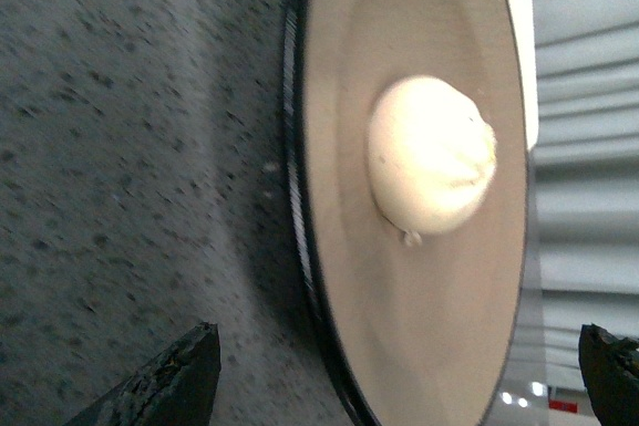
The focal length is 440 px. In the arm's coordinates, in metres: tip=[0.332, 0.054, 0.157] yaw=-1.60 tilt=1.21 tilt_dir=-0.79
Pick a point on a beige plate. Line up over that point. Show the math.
Beige plate: at (416, 319)
Going straight down, the gripper lands at: (358, 337)
Gap right in the image ≈ 0.084 m
Gap up in the image ≈ 0.007 m
Image right, in the arm's axes = (cos(yaw), sin(yaw)) = (cos(-1.60), sin(-1.60)) = (-0.029, -1.000)
Image up, in the arm's axes = (-sin(yaw), cos(yaw)) = (1.000, -0.029)
Move = gap right × image right + gap up × image up = 0.084 × (-0.029, -1.000) + 0.007 × (1.000, -0.029) = (0.005, -0.084) m
New position = tip + move = (0.332, 0.054) + (0.005, -0.084) = (0.337, -0.030) m
Length of the move = √(0.005² + (-0.084)²) = 0.084 m
Lined up to begin with (within 0.02 m)? 0.084 ≥ 0.02, so no
